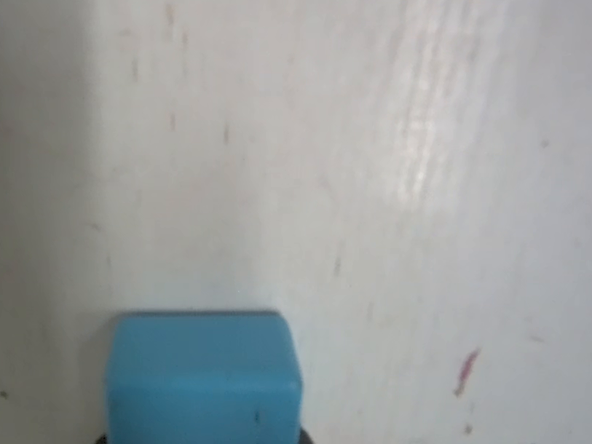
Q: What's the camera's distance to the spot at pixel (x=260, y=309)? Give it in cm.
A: Around 8 cm
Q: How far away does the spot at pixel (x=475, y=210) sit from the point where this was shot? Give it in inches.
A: Around 3 in
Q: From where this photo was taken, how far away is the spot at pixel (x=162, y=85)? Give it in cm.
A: Around 6 cm
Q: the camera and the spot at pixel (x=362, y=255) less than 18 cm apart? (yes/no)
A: Yes
